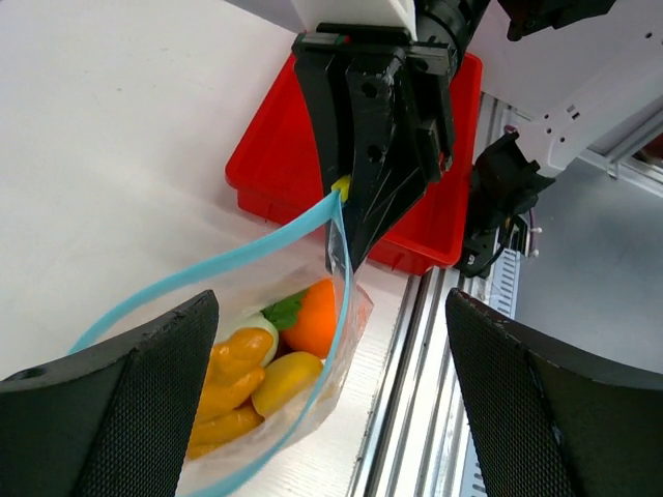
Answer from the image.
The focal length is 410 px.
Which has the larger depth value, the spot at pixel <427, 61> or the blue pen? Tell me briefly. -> I'd need a view that shows the blue pen, and this one doesn't.
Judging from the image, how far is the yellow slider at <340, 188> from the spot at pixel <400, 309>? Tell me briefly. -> 32.6 centimetres
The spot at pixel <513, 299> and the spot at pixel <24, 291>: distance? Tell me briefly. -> It comes to 59.1 centimetres.
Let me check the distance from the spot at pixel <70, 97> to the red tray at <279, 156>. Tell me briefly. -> I get 29.0 centimetres.
